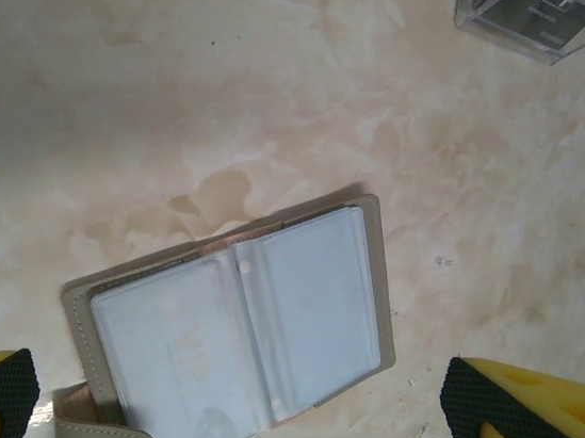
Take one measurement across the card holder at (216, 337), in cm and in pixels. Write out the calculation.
Actual size ≈ 9.8 cm
Edge pixels: (207, 240), (271, 428)
Size in pixels = √((271 - 207)² + (428 - 240)²) = 199 px
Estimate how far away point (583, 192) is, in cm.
32.9
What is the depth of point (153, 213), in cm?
17.6
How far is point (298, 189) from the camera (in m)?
0.208
